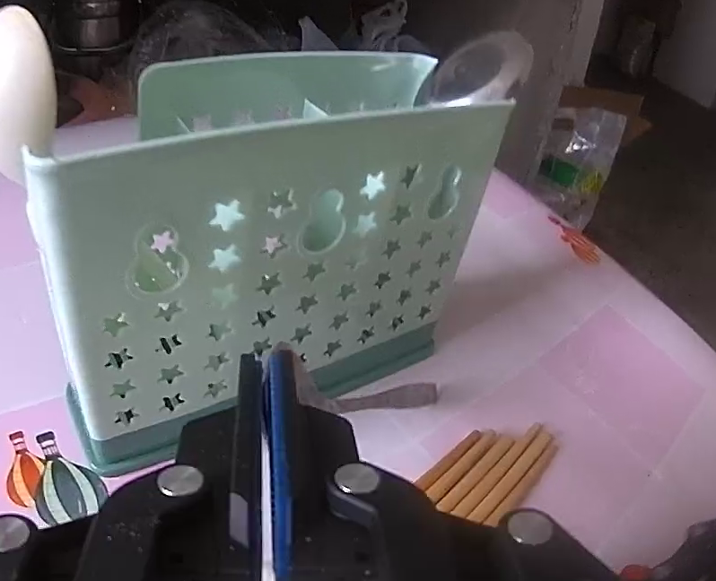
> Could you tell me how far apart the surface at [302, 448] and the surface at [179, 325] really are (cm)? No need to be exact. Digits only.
10
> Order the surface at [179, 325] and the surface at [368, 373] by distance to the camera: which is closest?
surface at [179, 325]
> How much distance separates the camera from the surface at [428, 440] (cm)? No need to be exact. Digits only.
25
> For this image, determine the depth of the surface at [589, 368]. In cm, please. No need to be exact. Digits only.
31
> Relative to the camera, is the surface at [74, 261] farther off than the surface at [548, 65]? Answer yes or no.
no
